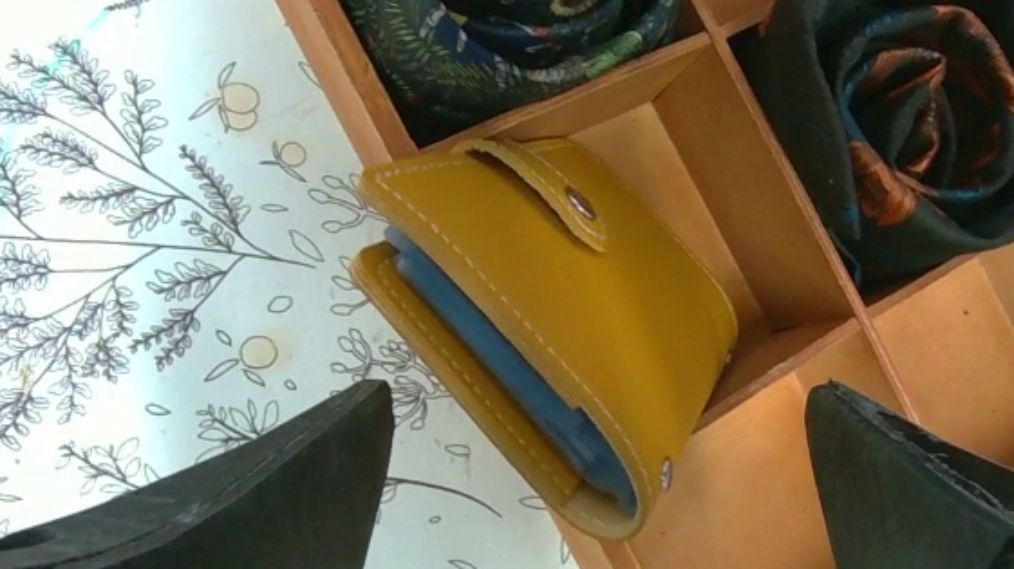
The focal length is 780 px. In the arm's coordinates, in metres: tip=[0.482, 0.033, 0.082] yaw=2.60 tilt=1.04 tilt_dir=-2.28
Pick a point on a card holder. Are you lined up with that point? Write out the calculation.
Card holder: at (544, 293)
Where the gripper would land if it went straight down: (597, 399)
Gap right in the image ~ -0.010 m
Gap up in the image ~ 0.019 m
Image right, in the arm's axes = (cos(yaw), sin(yaw)) = (cos(2.60), sin(2.60)) = (-0.857, 0.516)
Image up, in the arm's axes = (-sin(yaw), cos(yaw)) = (-0.516, -0.857)
Move = gap right * image right + gap up * image up = -0.010 * (-0.857, 0.516) + 0.019 * (-0.516, -0.857) = (-0.001, -0.021) m
Goal = tip + move = (0.482, 0.033) + (-0.001, -0.021) = (0.481, 0.012) m
Length of the move = sqrt((-0.001)**2 + (-0.021)**2) = 0.021 m
Lined up (within 0.02 m)? 0.021 >= 0.02, so no
